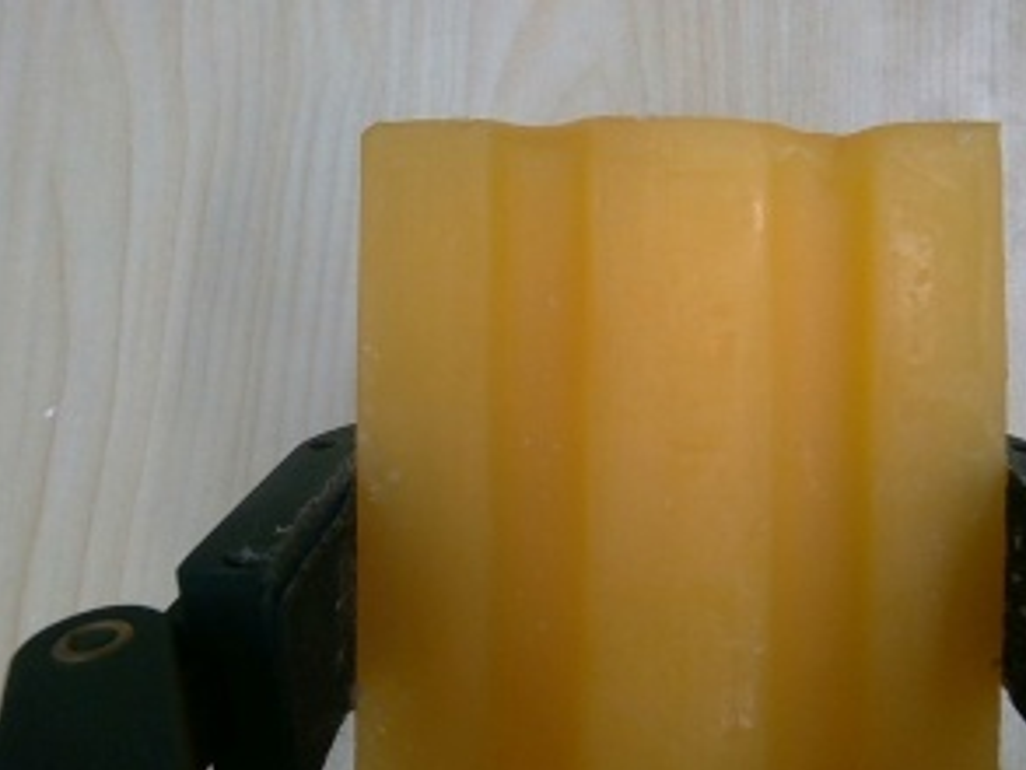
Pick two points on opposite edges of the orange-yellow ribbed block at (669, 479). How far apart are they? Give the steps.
Physical size ≈ 6.6 cm
Edge pixels: (362, 479), (1003, 479)
Size in the image = 1003 - 362 = 641 px
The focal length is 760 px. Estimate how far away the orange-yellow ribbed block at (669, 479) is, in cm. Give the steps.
Depth = focal length × physical size / size in the image = 760 × 6.6 / 641 = 7.8 cm
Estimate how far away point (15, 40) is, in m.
0.202
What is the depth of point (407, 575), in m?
0.078
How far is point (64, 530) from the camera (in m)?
0.190
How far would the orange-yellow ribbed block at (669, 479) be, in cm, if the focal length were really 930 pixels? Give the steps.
Depth = focal length × physical size / size in the image = 930 × 6.6 / 641 = 9.6 cm
